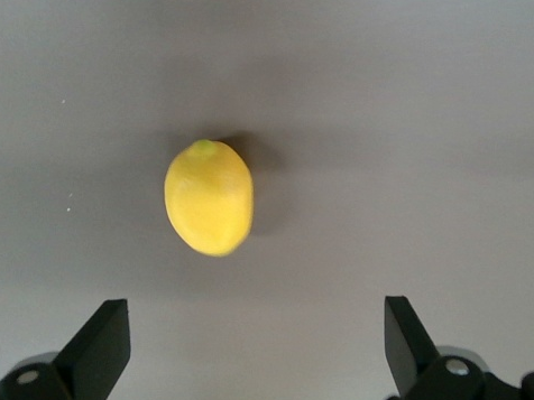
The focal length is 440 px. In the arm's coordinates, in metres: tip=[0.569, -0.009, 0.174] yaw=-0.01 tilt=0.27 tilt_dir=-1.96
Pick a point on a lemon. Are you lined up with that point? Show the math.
Lemon: pixel (209, 182)
Spot straight below the gripper: (293, 138)
Offset right in the picture ≈ -0.056 m
Offset up in the picture ≈ -0.017 m
Picture right, in the arm's axes = (cos(yaw), sin(yaw)) = (cos(-0.01), sin(-0.01)) = (1.000, -0.010)
Picture up, in the arm's axes = (-sin(yaw), cos(yaw)) = (0.010, 1.000)
Move = offset right * picture right + offset up * picture up = -0.056 * (1.000, -0.010) + (-0.017) * (0.010, 1.000) = (-0.056, -0.016) m
Goal = tip + move = (0.569, -0.009) + (-0.056, -0.016) = (0.513, -0.025) m
Distance to move = sqrt((-0.056)^2 + (-0.016)^2) = 0.058 m
Lined up (within 0.02 m)? 0.058 >= 0.02, so no
